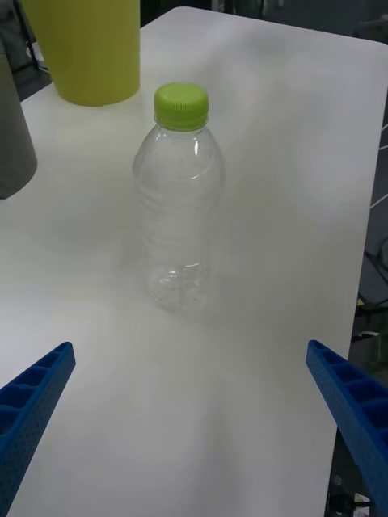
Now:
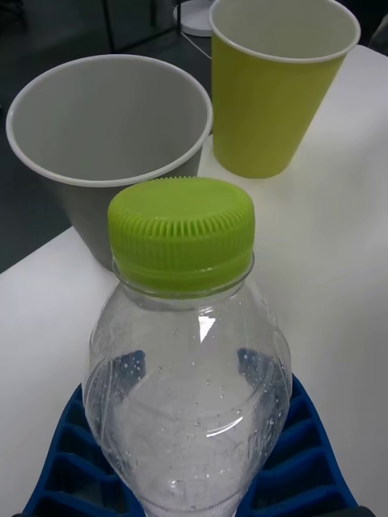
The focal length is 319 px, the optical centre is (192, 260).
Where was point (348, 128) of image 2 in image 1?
[190, 57]
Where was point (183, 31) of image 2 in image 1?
[40, 66]
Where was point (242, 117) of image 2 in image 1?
[59, 22]
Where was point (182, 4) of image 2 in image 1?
[32, 44]
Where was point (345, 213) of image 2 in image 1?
hidden
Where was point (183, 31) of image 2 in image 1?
[41, 66]
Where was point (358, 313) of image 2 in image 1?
[235, 182]
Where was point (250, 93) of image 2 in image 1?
out of view
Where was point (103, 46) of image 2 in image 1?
out of view
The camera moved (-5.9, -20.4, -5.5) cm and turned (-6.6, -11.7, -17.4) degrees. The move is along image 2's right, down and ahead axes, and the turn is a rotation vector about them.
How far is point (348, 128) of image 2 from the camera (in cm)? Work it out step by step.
Match in image 1: (190, 57)
Lens distortion: small
With the camera's turn undone = (190, 57) rotated by (6.6, 11.7, 17.4) degrees = (334, 12)
Parallax in y = 12 − 128 = -116 px
Pixels from centre = 12 − 260 = -248 px
Depth = (focal length × move down − pixels from centre × move ahead) ÷ parallax = (319 × (-20.4) − (-248) × (-5.5)) ÷ (-116) = (-6507.6 − 1364) ÷ (-116) = -7871.6 ÷ (-116) = 67.9 cm
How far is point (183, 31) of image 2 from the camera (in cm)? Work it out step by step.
Match in image 1: (40, 66)
Lens distortion: small
With the camera's turn undone = (40, 66) rotated by (6.6, 11.7, 17.4) degrees = (174, -4)
Parallax in y = -4 − 31 = -35 px
Pixels from centre = -4 − 260 = -264 px
Depth = (focal length × move down − pixels from centre × move ahead) ÷ parallax = (319 × (-20.4) − (-264) × (-5.5)) ÷ (-35) = (-6507.6 − 1452) ÷ (-35) = -7959.6 ÷ (-35) = 227.4 cm
